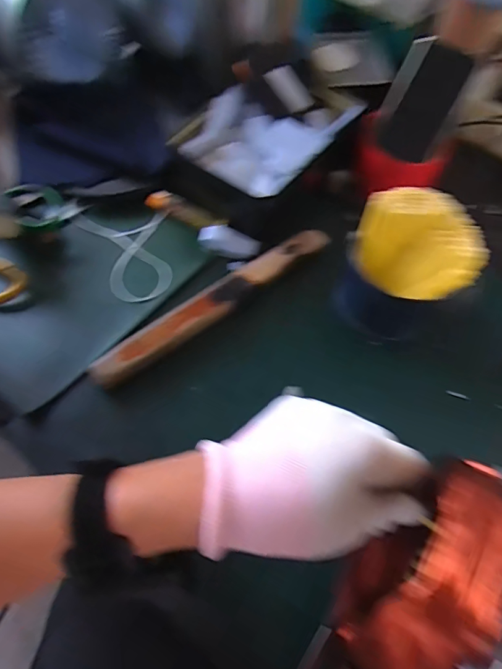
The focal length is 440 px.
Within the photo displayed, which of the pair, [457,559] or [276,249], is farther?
[276,249]

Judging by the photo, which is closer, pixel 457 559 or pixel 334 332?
pixel 457 559

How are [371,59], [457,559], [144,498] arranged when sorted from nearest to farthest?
[457,559] < [144,498] < [371,59]

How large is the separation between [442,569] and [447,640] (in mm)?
24

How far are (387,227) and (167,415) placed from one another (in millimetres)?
267

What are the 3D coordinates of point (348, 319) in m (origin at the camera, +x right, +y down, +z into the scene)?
(0.099, -0.015, 0.446)

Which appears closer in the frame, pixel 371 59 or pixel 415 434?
pixel 415 434

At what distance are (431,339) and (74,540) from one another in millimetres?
363

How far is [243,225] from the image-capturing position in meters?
0.494

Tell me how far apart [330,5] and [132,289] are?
537mm

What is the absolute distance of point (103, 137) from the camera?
587 millimetres

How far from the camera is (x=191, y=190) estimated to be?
19.56 inches

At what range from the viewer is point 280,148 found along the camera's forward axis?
501mm

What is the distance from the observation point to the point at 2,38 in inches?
20.85

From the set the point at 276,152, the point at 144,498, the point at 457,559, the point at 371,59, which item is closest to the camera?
the point at 457,559

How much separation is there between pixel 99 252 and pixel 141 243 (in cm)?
4.7

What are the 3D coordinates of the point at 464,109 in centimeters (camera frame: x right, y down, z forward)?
(25.1, -26.4, 51.5)

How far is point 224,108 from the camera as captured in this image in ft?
1.713

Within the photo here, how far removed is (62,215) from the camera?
0.491 metres

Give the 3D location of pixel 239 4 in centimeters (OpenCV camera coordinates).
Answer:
(-1.4, -40.7, 54.1)

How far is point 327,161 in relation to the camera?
0.522 meters

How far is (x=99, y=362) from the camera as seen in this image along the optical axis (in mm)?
399

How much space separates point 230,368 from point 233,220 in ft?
0.580
